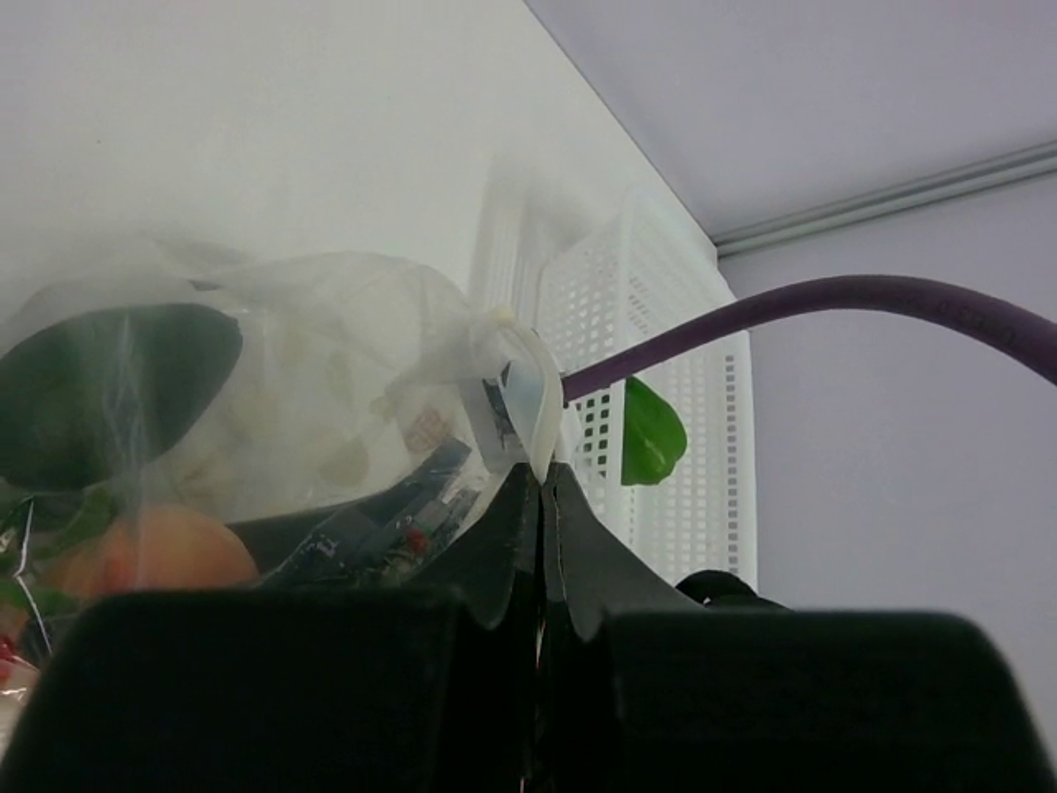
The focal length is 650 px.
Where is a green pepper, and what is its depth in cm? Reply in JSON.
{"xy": [654, 433], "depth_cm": 51.9}
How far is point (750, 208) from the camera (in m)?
0.91
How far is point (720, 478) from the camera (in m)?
0.61
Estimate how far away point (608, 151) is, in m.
0.70
